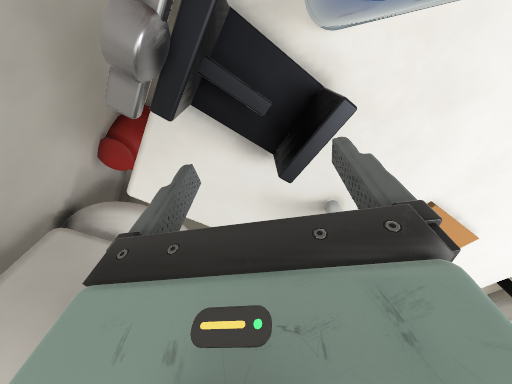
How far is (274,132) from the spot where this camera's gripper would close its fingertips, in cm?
10.9

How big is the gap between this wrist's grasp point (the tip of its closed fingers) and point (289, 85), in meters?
0.119

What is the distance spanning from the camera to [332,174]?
30.3cm

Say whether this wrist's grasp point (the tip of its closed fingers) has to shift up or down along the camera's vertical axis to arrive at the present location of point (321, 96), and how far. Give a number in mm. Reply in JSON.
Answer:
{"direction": "up", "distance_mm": 81}

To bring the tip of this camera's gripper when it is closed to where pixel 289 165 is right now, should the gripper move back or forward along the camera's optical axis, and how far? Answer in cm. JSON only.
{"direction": "forward", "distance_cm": 5.5}

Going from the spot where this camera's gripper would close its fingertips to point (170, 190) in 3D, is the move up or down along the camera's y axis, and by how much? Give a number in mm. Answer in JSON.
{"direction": "down", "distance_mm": 23}

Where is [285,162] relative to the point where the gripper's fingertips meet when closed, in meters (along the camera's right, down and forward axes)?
(0.030, -0.010, 0.062)

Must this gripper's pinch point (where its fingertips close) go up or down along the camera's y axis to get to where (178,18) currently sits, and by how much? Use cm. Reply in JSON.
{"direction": "up", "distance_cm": 9.2}

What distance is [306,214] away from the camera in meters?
0.355

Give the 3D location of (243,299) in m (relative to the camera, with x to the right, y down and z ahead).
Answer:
(-0.003, 0.027, 0.047)

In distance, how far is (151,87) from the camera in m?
0.787

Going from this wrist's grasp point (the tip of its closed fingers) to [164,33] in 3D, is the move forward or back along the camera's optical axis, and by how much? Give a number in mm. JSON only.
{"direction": "back", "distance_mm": 46}

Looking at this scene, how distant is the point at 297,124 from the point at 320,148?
0.054 m

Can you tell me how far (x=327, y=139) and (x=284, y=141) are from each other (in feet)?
0.215

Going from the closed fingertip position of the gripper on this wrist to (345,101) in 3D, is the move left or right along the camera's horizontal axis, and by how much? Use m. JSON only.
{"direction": "right", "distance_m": 0.076}

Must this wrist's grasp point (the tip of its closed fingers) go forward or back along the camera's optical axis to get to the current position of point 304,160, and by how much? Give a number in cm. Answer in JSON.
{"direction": "forward", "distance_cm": 5.1}

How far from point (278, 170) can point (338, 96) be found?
93 millimetres

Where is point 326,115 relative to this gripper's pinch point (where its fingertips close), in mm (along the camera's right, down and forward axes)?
(63, -49, 28)

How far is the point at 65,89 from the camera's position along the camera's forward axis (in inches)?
15.85

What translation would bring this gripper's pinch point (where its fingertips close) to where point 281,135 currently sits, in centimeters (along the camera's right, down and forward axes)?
(3.0, -5.1, 9.6)
